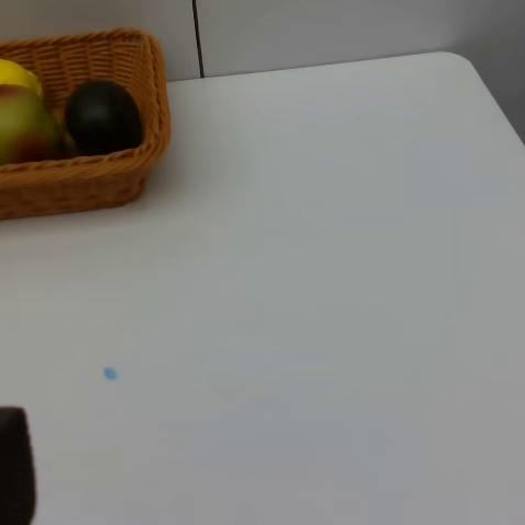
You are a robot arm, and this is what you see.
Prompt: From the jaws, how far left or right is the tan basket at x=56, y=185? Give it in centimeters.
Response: 16.2 left

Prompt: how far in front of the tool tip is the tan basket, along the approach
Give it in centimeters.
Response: 39.7

